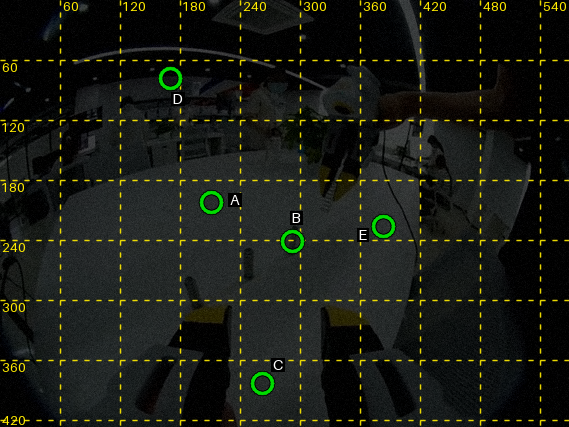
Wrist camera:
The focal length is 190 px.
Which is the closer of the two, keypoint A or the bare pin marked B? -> the bare pin marked B
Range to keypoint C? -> 15.1 cm
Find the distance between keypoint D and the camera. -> 349.2 cm
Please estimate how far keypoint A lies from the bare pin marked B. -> 30.4 cm
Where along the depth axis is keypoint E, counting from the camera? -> 49.4 cm
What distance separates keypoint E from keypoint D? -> 613.9 cm
